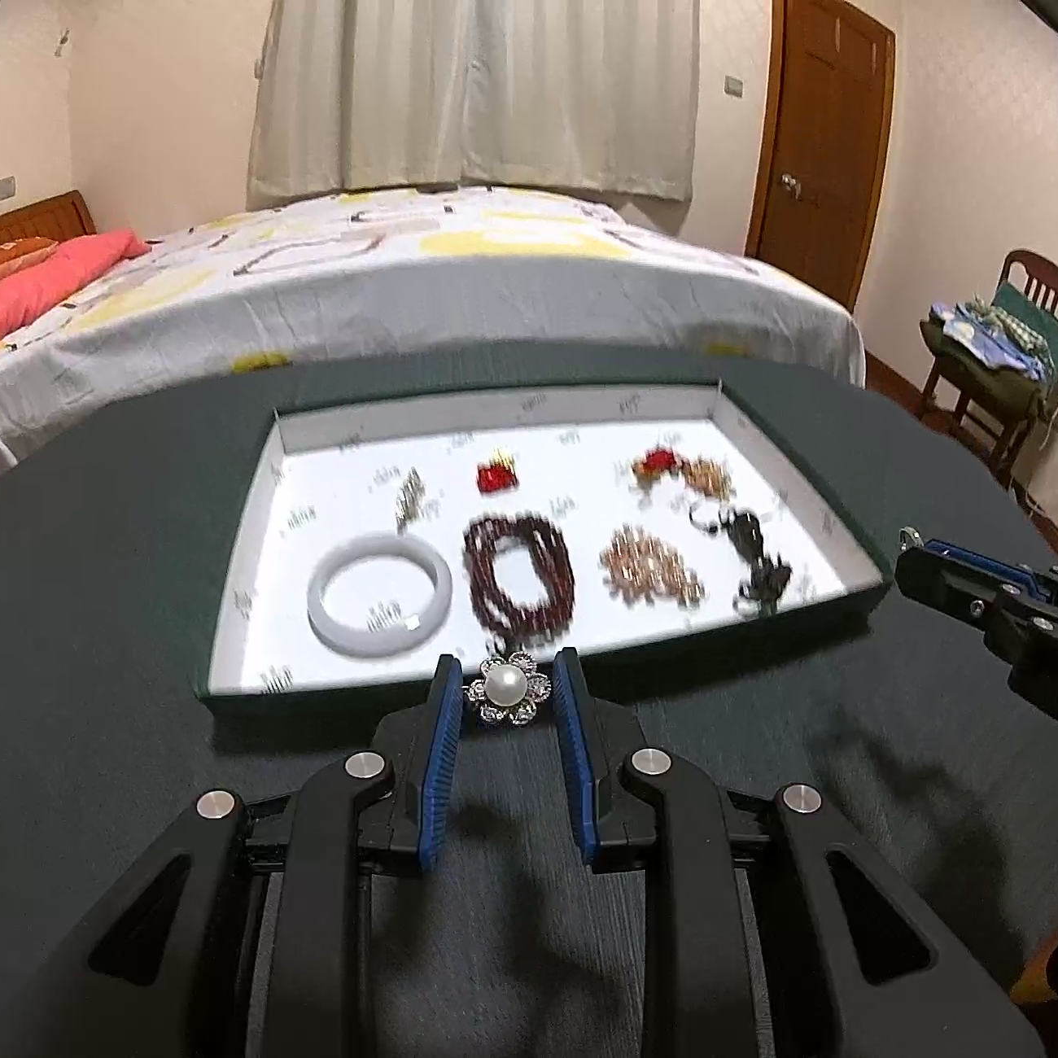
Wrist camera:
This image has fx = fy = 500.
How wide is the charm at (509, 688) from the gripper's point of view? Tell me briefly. It's about 20 millimeters across.
